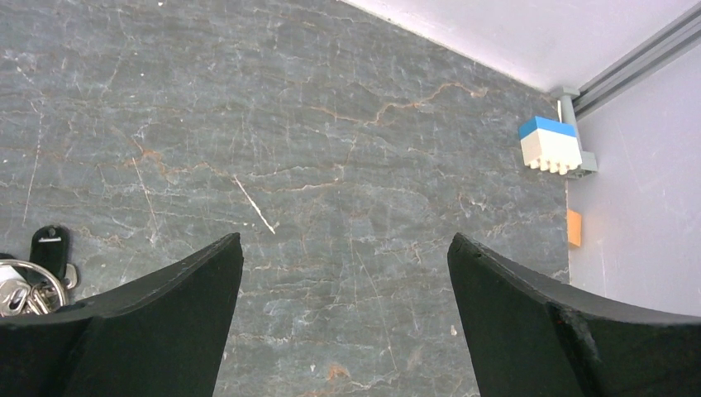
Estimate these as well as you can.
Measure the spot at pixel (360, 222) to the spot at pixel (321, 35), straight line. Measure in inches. Close to 9.6 inches.
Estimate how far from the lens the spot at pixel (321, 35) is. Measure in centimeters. About 44.1 centimeters from the camera.
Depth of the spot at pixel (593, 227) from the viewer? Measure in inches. 18.7 inches or so.
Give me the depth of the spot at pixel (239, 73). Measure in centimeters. Looks like 38.6 centimeters.
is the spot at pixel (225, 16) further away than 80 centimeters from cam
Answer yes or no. No
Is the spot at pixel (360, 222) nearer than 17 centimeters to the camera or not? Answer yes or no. No
